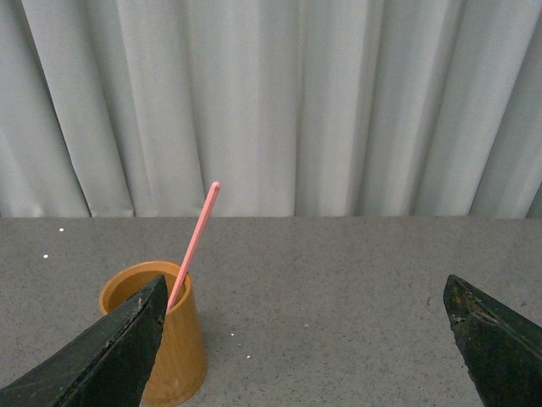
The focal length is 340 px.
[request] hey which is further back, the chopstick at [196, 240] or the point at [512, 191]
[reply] The point at [512, 191]
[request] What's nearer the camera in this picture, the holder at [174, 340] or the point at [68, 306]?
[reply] The holder at [174, 340]
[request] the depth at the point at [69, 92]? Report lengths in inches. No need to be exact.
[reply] 20 in
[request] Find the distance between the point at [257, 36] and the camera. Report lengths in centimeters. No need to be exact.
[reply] 49 cm
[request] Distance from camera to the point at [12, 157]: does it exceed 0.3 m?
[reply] Yes
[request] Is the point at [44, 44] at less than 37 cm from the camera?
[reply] No
